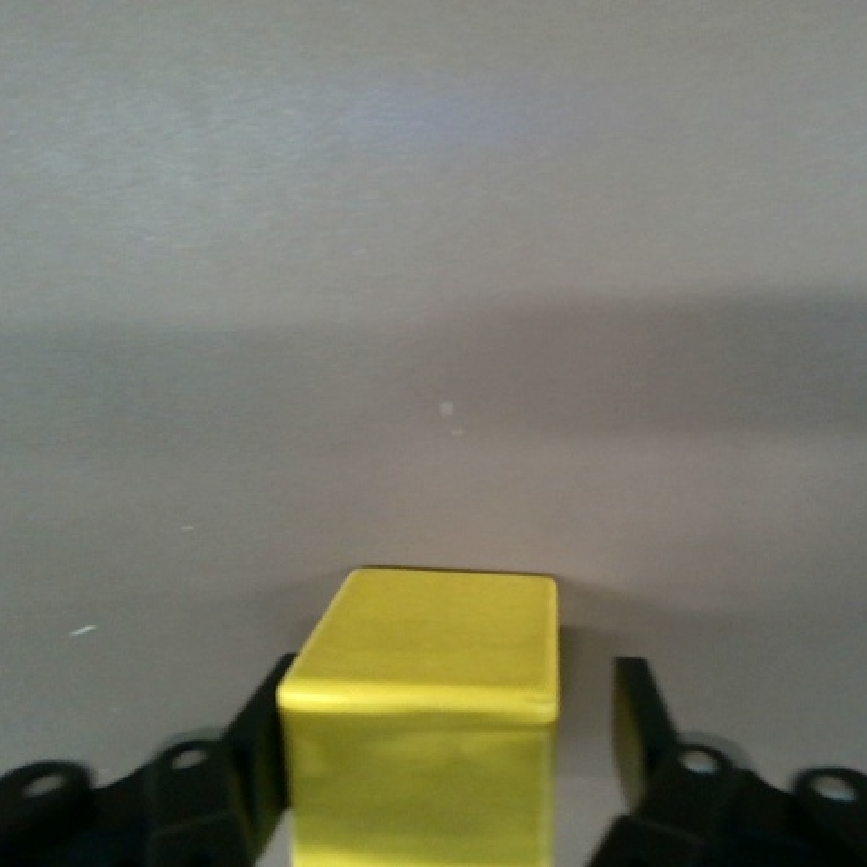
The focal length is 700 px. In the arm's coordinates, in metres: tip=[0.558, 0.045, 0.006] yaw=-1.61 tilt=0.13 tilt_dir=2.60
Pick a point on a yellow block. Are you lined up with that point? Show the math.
Yellow block: pixel (421, 694)
Spot straight below the gripper: (469, 690)
Offset right in the image ≈ -0.004 m
Offset up in the image ≈ 0.024 m
Image right, in the arm's axes = (cos(yaw), sin(yaw)) = (cos(-1.61), sin(-1.61)) = (-0.039, -0.999)
Image up, in the arm's axes = (-sin(yaw), cos(yaw)) = (0.999, -0.039)
Move = offset right × image right + offset up × image up = -0.004 × (-0.039, -0.999) + 0.024 × (0.999, -0.039) = (0.024, 0.003) m
New position = tip + move = (0.558, 0.045) + (0.024, 0.003) = (0.582, 0.048) m
Distance to move = √(0.024² + 0.003²) = 0.024 m
Lined up (within 0.02 m)? 0.024 ≥ 0.02, so no
